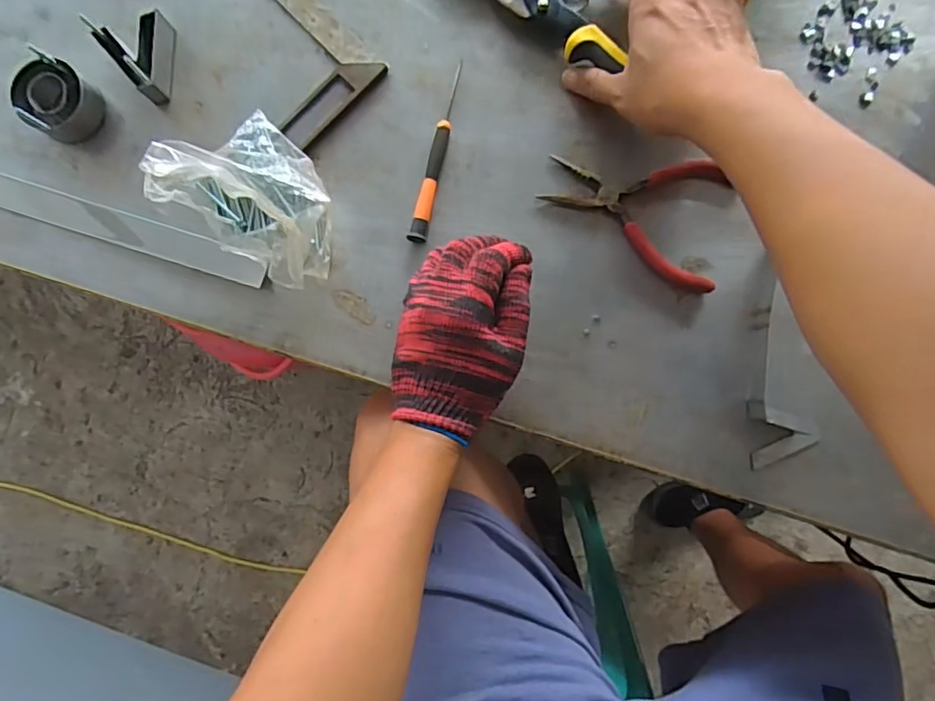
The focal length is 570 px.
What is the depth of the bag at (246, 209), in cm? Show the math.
Opposite edges: (147, 148), (330, 270)
Physical size ≈ 15.9 cm
Size in the image = √((330 - 147)² + (270 - 148)²) = 220 px
Depth = focal length × physical size / size in the image = 570 × 15.9 / 220 = 41.2 cm
